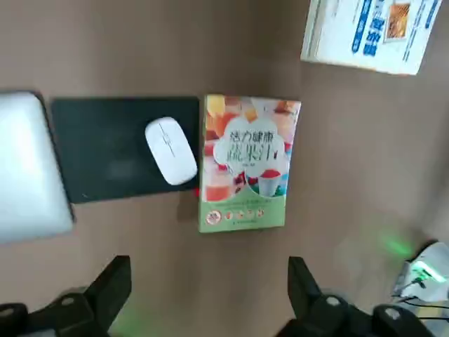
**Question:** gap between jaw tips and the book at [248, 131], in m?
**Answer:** 0.342 metres

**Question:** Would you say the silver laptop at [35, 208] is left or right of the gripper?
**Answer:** left

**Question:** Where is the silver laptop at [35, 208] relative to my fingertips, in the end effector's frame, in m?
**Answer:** 0.277 metres left, then 0.034 metres down, then 0.236 metres forward

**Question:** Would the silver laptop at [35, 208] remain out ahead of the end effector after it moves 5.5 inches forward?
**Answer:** yes

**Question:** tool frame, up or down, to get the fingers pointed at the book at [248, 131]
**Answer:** up

